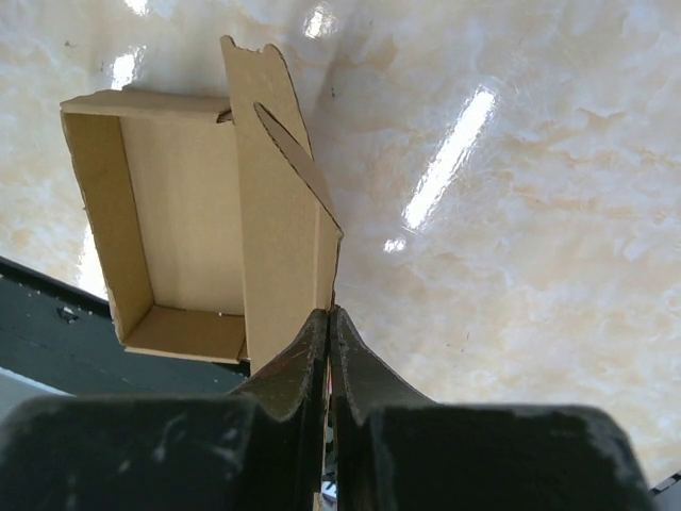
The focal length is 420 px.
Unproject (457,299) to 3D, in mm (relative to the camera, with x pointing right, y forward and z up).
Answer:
(92, 330, -32)

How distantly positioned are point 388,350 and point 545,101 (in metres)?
0.223

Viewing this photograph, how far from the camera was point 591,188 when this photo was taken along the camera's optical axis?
0.276m

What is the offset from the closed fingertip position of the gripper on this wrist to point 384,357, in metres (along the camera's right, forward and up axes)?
(0.043, 0.218, -0.066)

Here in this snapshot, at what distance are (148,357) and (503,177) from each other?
34.5 centimetres

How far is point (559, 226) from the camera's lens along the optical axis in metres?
0.291

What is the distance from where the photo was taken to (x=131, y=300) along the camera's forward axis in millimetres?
320

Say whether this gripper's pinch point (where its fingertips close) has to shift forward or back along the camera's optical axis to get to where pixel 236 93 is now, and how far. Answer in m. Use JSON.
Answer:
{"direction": "forward", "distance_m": 0.062}

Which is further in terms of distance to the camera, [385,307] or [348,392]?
[385,307]

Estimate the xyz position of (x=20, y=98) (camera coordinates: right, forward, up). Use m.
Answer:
(-0.220, 0.284, 0.110)

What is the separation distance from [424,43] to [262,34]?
0.097 metres

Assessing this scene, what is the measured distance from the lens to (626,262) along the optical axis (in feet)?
0.983

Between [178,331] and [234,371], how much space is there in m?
0.080

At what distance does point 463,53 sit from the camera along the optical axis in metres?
0.245

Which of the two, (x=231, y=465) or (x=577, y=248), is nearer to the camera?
(x=231, y=465)

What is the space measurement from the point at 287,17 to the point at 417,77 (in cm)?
8.5

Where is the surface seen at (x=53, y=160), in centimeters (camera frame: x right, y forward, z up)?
(-21.2, 30.4, 7.3)

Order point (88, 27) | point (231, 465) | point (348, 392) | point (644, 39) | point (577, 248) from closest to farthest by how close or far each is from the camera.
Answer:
point (231, 465) < point (348, 392) < point (644, 39) < point (88, 27) < point (577, 248)

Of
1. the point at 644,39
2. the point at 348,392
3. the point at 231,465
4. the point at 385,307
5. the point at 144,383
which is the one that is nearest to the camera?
the point at 231,465

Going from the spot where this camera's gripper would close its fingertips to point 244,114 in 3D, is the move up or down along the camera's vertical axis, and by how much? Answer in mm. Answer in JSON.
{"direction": "up", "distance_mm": 93}

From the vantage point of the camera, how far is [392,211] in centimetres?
29.9

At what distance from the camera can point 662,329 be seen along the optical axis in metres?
0.324

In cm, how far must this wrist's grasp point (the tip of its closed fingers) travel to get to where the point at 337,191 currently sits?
16.1

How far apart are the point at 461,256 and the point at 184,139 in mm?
212

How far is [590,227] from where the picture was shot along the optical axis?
11.39 inches

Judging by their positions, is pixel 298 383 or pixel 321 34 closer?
pixel 298 383

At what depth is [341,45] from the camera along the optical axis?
9.80 inches
